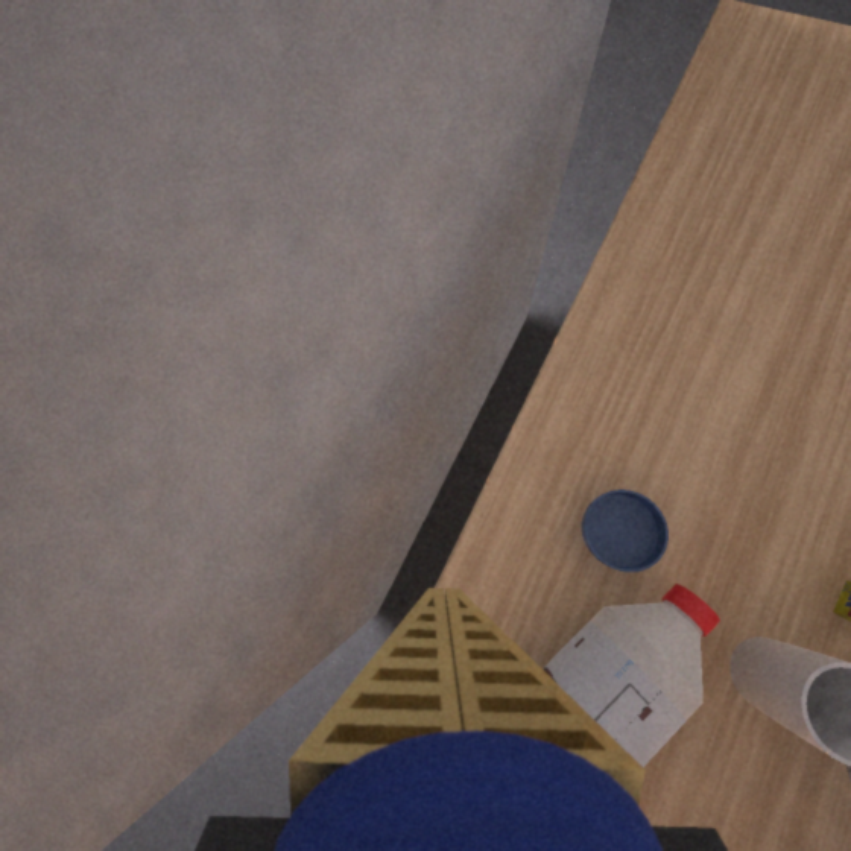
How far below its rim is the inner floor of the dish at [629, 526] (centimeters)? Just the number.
1.2
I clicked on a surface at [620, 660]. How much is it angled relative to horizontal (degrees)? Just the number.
34
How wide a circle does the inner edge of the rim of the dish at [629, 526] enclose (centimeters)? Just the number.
5.4
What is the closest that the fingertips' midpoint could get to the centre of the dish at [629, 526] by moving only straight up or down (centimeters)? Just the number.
12.4
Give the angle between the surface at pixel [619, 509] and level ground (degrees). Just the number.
0
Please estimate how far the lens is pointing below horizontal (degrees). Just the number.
75
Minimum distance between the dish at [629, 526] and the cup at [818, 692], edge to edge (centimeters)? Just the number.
7.6
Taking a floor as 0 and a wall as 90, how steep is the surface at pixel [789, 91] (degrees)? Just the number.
0
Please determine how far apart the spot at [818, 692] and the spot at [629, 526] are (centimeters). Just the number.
14.4
